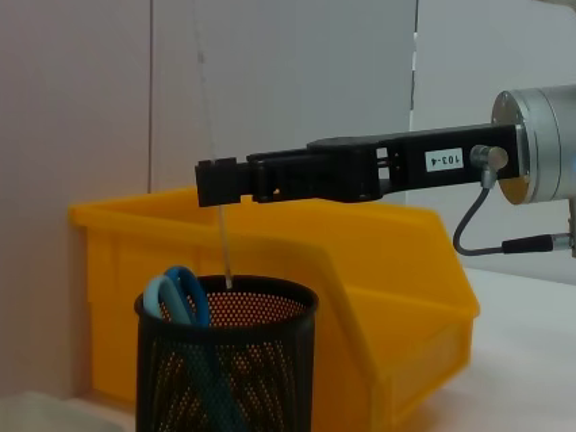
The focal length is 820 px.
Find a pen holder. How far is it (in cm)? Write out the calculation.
Location: (226, 379)
Opposite edges: (137, 371), (313, 371)
Apparent span = 313 - 137 = 176 px
Real span ≈ 7.7 cm
Distance = focal length · real span / apparent span = 820 · 7.7 / 176 = 35.9 cm
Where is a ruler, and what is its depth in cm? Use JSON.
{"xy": [207, 110], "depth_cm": 58.7}
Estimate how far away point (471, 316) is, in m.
0.519
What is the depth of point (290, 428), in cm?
36.8
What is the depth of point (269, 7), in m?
0.663
